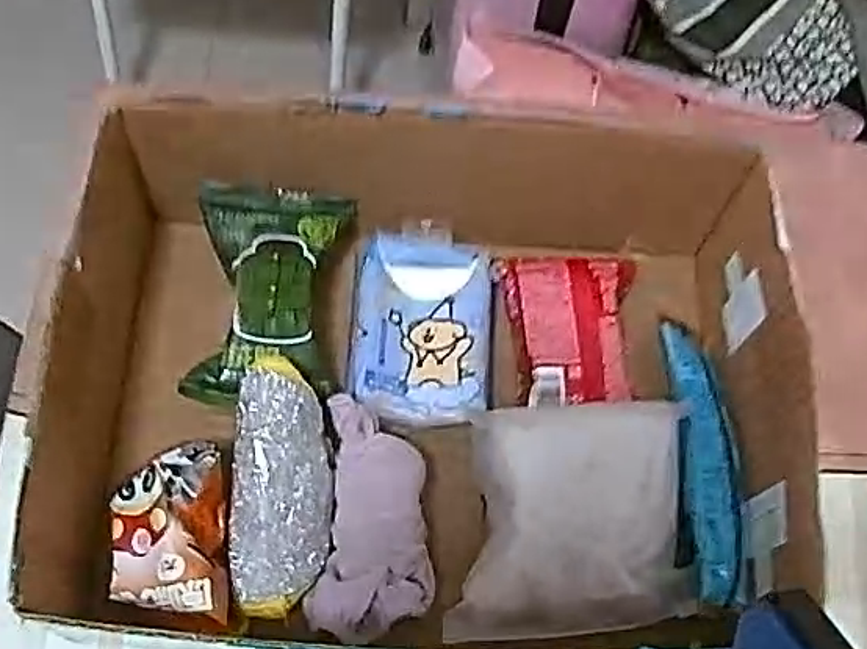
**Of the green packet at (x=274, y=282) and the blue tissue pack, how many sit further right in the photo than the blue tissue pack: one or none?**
none

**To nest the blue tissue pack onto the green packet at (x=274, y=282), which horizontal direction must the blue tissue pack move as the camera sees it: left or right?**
left

